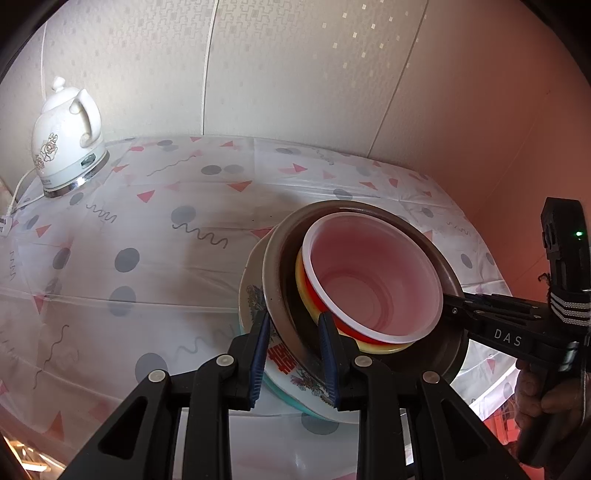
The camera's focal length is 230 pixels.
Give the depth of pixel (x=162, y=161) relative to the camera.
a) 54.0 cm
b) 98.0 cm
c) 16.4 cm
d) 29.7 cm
d)
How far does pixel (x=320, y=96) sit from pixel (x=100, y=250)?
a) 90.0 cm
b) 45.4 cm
b)
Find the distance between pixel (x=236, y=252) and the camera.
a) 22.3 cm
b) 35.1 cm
a)
